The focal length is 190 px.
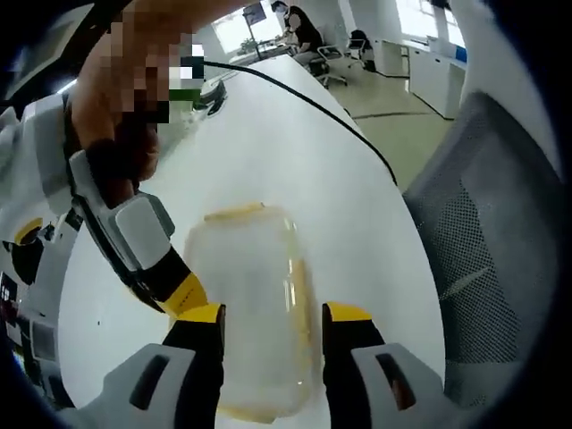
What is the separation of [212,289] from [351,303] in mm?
166

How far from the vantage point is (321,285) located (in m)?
0.187

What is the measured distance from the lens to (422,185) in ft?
0.591

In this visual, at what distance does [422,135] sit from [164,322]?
2.051 m

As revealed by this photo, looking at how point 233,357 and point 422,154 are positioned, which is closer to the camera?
point 233,357

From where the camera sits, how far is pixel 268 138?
1.204 ft

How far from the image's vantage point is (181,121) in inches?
20.17

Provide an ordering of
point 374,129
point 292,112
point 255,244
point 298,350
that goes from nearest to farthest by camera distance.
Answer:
point 298,350 → point 255,244 → point 292,112 → point 374,129

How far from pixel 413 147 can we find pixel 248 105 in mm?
1426

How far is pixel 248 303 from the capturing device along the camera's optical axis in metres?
0.195

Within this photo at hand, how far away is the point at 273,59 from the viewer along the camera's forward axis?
1085 millimetres

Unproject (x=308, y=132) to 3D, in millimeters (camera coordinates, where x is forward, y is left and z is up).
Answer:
(344, -52, 165)

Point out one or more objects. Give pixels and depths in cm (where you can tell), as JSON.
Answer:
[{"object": "white table", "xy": [295, 152], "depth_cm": 31.8}, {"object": "clear food container", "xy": [249, 312]}, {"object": "grey chair", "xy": [487, 241]}]

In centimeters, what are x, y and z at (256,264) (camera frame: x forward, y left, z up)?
(22.0, 3.0, -5.8)

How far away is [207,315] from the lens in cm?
8.1

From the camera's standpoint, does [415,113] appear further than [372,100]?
No

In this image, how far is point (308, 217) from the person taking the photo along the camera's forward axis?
0.780 feet

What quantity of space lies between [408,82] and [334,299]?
11.475 feet
